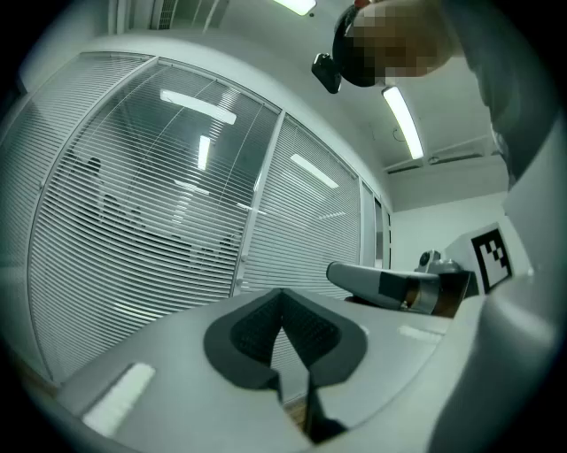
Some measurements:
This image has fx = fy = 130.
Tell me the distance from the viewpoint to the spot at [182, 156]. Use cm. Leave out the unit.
50.4
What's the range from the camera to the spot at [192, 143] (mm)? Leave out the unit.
535
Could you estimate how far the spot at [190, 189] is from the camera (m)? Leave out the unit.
0.523
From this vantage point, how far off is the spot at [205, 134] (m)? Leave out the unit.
0.574
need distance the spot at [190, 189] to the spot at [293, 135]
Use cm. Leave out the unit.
87.1
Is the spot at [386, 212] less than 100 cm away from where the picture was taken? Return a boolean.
false
